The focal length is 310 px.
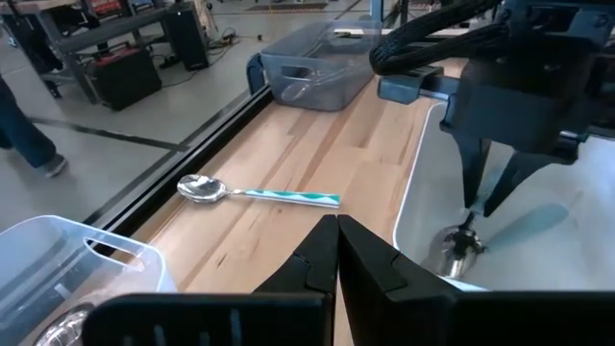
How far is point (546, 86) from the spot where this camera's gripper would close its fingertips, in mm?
119

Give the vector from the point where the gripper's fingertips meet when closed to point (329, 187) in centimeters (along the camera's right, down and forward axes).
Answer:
(1.1, -0.6, 22.7)

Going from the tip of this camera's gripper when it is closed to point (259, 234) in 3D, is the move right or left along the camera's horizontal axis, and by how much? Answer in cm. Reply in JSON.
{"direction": "left", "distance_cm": 5.7}

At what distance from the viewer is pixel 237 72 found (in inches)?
122.69

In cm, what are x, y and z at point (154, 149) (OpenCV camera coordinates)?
(-106.4, -18.0, 212.3)

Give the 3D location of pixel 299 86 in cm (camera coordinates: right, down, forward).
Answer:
(-1.5, -13.2, 45.7)

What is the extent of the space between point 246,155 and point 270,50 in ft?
0.666

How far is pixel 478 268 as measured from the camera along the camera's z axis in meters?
0.236

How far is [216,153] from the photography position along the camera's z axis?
16.05 inches

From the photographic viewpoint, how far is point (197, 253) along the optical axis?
0.930 ft

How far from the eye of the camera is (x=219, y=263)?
0.273 metres

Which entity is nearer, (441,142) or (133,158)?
(441,142)

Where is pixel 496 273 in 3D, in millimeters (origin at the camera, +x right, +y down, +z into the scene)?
(140, 73, 232)

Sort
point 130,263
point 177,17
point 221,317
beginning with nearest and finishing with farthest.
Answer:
1. point 221,317
2. point 130,263
3. point 177,17

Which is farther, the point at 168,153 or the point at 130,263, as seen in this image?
the point at 168,153

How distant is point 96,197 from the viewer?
1780mm

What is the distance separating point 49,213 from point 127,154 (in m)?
0.579

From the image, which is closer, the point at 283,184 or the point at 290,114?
the point at 283,184

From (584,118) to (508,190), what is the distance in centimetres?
7.0

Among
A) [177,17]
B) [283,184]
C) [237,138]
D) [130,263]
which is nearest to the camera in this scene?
[130,263]

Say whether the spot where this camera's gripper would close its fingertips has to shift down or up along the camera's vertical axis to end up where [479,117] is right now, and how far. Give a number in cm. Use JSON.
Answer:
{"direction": "up", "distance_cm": 4.9}

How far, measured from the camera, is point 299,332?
0.117ft

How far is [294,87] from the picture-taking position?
0.464 m

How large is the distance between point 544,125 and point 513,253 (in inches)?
5.56

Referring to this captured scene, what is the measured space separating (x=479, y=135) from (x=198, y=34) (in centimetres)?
358.5

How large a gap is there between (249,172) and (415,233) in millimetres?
200

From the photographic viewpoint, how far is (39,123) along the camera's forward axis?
2.662m
